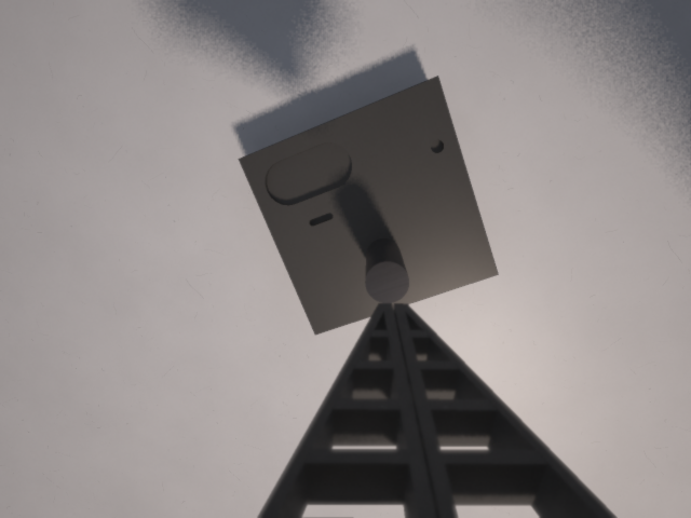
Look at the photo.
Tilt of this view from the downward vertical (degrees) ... 15 degrees
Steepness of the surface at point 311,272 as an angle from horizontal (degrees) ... 0 degrees
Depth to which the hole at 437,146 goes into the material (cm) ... 0.5 cm
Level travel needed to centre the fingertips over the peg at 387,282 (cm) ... 0.7 cm
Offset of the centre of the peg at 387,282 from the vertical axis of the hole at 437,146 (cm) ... 7.2 cm
